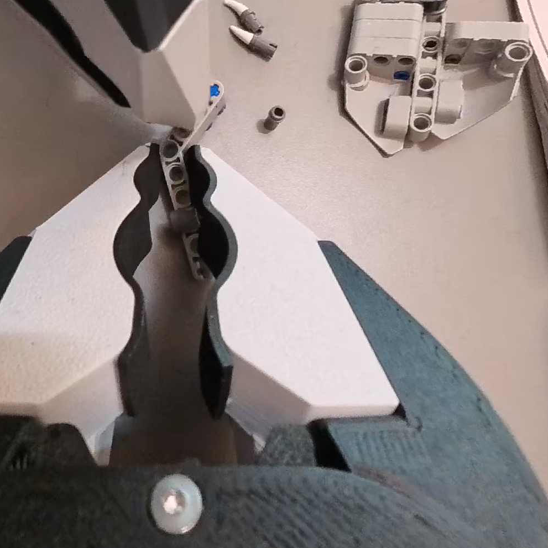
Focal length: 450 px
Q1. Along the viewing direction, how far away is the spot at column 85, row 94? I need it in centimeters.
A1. 14

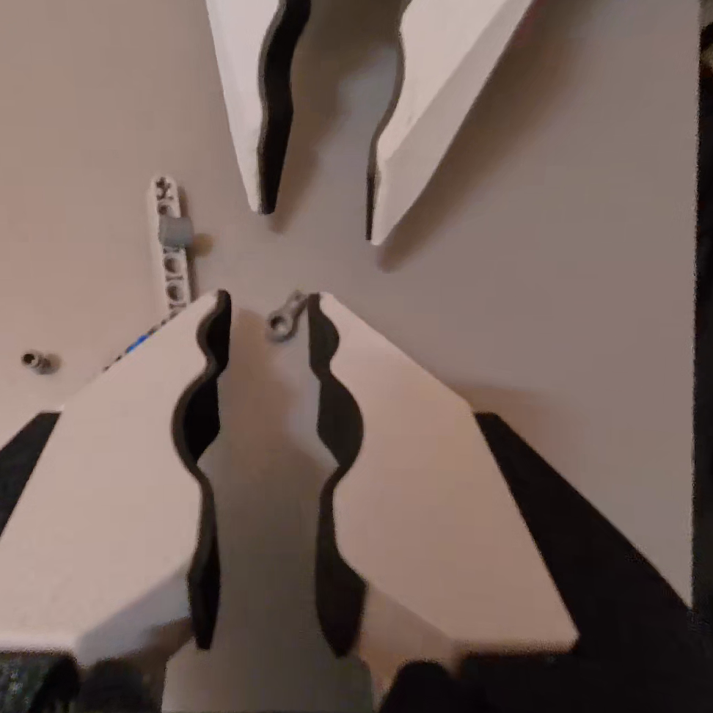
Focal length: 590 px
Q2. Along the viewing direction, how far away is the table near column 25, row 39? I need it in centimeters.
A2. 17

